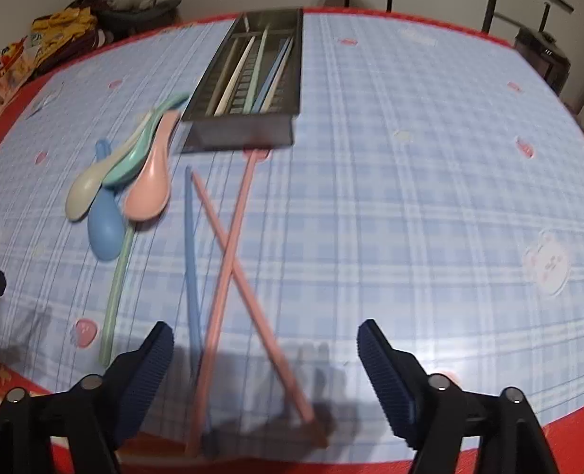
**what is distance of the surface at (39, 203) to the camera
Answer in a sentence.**
In this image, the depth of the surface at (39, 203) is roughly 24.4 centimetres.

**How much distance separates the camera from the surface at (198, 142)? Answer in a sentence.**
The surface at (198, 142) lies at roughly 25.8 centimetres from the camera.

**Depth of the surface at (65, 66) from the viewer? Answer in a sentence.**
The z-distance from the camera to the surface at (65, 66) is 46.3 centimetres.

**depth check: the surface at (298, 167) vs the surface at (473, 329), which is farther
Answer in a sentence.**
Of the surface at (298, 167) and the surface at (473, 329), the more remote from the camera is the surface at (298, 167).

**Tell me how much more distant the surface at (233, 42) is than the surface at (405, 287). Answer in a sentence.**
The depth of the surface at (233, 42) exceeds that of the surface at (405, 287) by 13.1 centimetres.

